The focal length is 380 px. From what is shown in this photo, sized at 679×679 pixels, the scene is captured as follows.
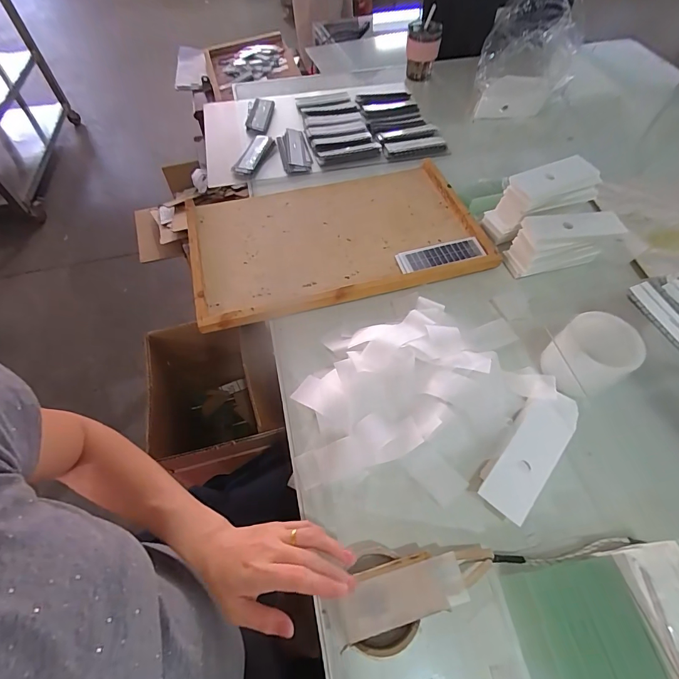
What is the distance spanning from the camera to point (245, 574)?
33.6 cm

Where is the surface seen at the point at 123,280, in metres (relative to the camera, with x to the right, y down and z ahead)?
(-0.999, -0.274, 1.744)

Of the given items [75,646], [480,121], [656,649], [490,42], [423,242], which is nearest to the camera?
[75,646]

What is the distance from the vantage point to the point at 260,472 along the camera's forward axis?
649 mm

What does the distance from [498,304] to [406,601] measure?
42.7 centimetres

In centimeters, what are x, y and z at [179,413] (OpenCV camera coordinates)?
(-44.0, 20.2, 103.5)

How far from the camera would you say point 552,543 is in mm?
419

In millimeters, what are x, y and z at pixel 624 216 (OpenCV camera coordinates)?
(530, -229, 700)

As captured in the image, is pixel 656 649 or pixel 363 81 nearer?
pixel 656 649

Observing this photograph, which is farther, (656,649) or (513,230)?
(513,230)

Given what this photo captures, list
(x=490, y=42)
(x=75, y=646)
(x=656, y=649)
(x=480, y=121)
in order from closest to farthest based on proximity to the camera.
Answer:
(x=75, y=646) → (x=656, y=649) → (x=480, y=121) → (x=490, y=42)

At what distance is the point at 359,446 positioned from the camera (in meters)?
0.449

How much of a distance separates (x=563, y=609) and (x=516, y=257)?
1.572 feet

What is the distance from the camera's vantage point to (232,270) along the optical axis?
0.623 meters

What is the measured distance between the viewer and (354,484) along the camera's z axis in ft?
1.467

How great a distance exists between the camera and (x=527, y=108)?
3.097 feet

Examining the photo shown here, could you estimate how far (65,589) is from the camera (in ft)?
0.743

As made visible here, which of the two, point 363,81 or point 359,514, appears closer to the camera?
point 359,514

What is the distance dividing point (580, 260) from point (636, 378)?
22.1cm

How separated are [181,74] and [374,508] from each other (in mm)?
1517

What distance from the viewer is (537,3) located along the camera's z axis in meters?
0.985

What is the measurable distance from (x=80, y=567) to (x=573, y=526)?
47.4 centimetres

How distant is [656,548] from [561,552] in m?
0.085
